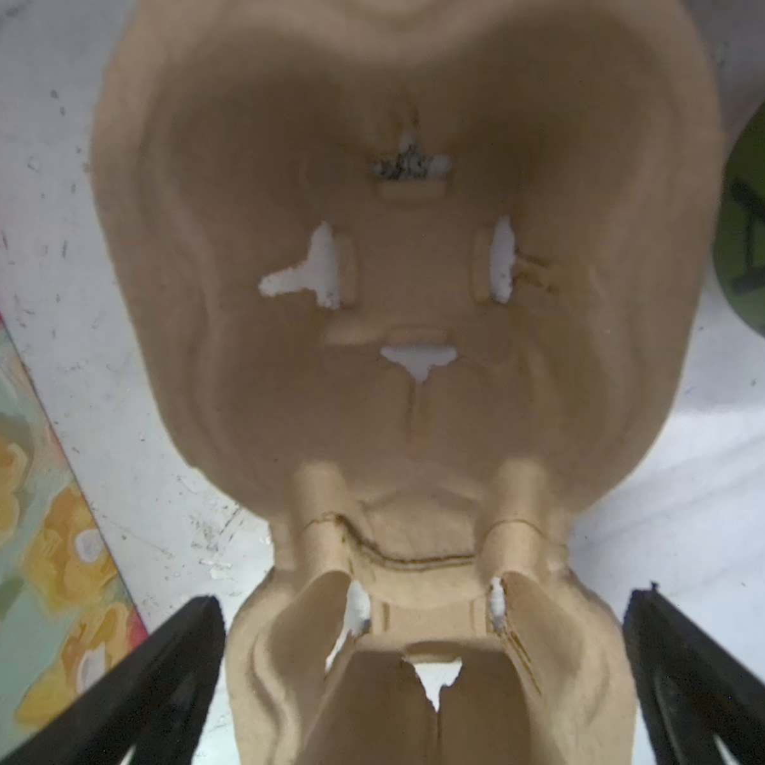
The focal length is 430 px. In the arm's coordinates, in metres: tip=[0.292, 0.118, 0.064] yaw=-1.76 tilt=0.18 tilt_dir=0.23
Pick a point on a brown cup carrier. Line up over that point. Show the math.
Brown cup carrier: at (407, 195)
Going straight down, the gripper lands at: (416, 593)
Gap right in the image ~ -0.005 m
Gap up in the image ~ 0.085 m
Image right, in the arm's axes = (cos(yaw), sin(yaw)) = (cos(-1.76), sin(-1.76)) = (-0.188, -0.982)
Image up, in the arm's axes = (-sin(yaw), cos(yaw)) = (0.982, -0.188)
Move = gap right * image right + gap up * image up = -0.005 * (-0.188, -0.982) + 0.085 * (0.982, -0.188) = (0.084, -0.011) m
Target = tip + move = (0.292, 0.118) + (0.084, -0.011) = (0.376, 0.107) m
Length of the move = sqrt(0.084**2 + (-0.011)**2) = 0.085 m
Lined up before moving (within 0.02 m)? 0.085 >= 0.02, so no
